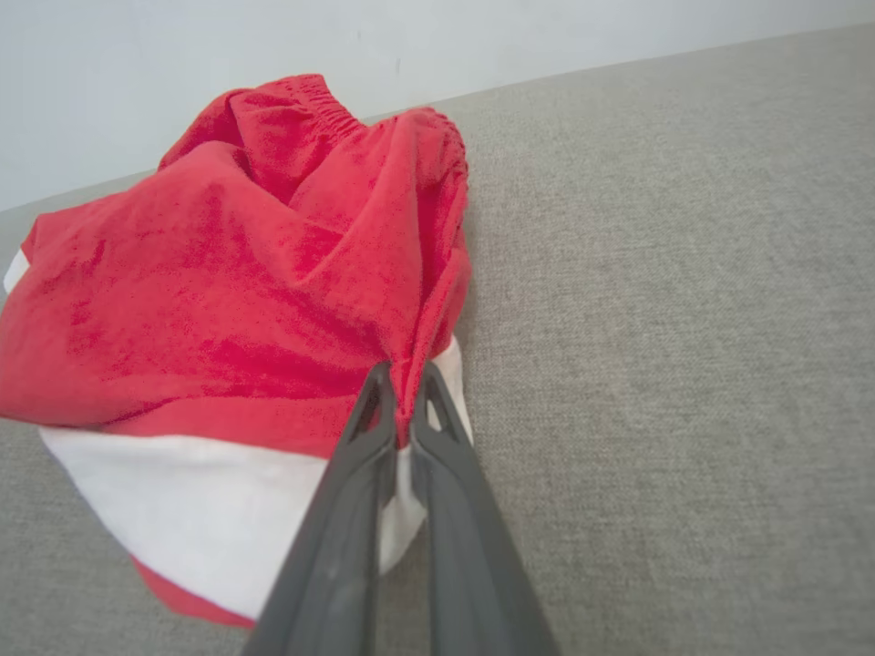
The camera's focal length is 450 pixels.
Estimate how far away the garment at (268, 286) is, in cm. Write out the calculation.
True span ~ 17.1 cm
Opposite edges: (79, 489), (433, 111)
Span in pixels = sqrt((433 - 79)**2 + (489 - 111)**2) = 518 px
Depth = focal length * true span / span in pixels = 450 * 17.1 / 518 = 14.9 cm
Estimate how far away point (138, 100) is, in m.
0.545
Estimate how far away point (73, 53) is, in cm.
51.3
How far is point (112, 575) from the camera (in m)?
0.124
